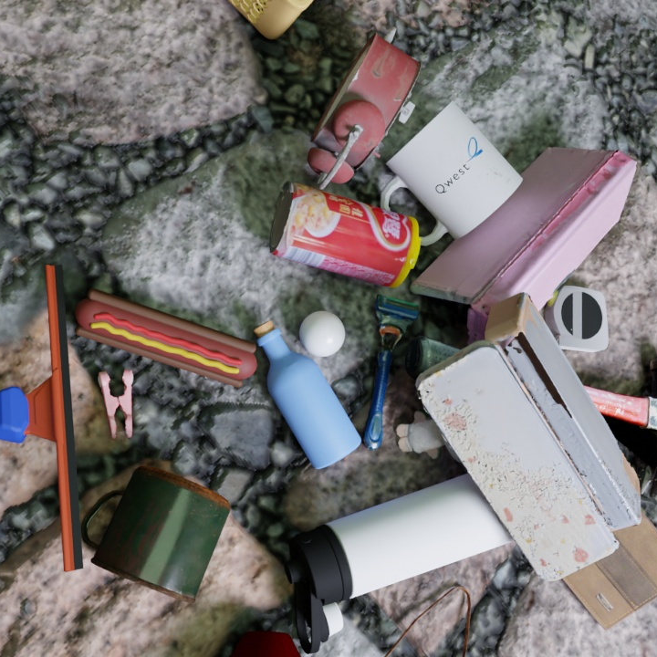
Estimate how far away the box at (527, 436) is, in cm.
70.1
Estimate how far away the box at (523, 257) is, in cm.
80.8
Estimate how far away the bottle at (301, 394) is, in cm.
71.8
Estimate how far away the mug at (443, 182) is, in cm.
78.2
